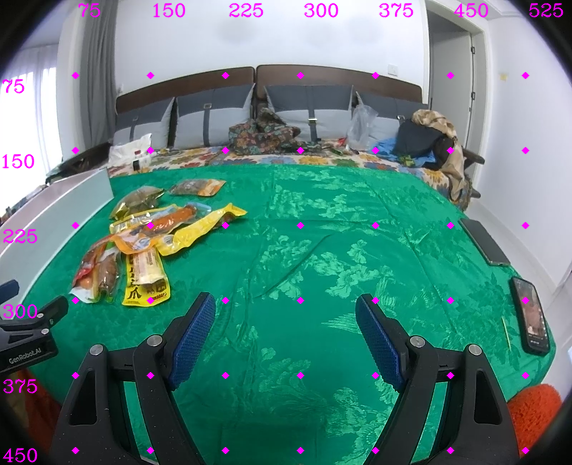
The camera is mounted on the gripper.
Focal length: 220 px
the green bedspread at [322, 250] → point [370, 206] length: 19 cm.
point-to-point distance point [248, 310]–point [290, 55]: 168 cm.
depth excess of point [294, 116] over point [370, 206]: 79 cm.
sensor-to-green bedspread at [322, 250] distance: 31 cm.
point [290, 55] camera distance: 119 cm.
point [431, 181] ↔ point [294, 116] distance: 88 cm.
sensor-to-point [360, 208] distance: 42 cm.
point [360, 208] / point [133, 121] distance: 170 cm.
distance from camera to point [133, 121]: 120 cm.
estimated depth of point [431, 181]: 92 cm.
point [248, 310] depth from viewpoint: 23 cm.
